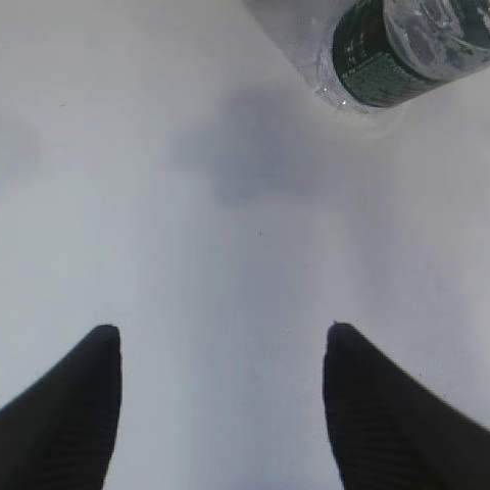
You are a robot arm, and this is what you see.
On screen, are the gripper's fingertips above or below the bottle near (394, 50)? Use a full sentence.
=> The gripper's fingertips appear below the bottle near (394, 50) in the photo.
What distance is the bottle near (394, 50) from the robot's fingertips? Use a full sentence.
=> From the end effector fingertips to the bottle near (394, 50) it is 0.185 m.
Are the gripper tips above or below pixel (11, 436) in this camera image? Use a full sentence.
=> In the camera image, the gripper tips are above pixel (11, 436).
